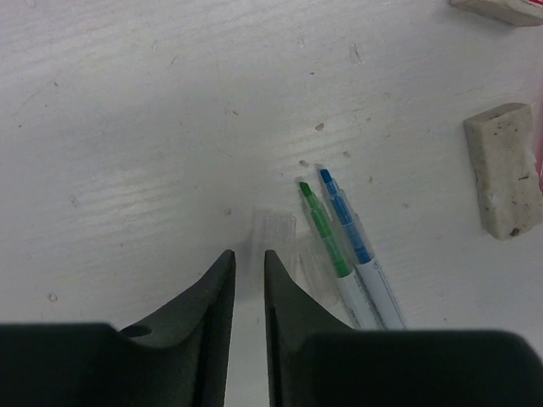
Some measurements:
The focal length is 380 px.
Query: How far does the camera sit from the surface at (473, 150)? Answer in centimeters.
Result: 15.4cm.
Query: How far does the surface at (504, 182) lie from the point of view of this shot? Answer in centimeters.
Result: 15.2cm.
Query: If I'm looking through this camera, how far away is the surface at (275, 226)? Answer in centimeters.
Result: 16.0cm.
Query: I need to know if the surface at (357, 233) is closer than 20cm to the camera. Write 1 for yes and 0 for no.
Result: 1
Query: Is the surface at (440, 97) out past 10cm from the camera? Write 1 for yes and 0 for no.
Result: 1
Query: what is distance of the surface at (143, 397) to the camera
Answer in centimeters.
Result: 4.5cm.
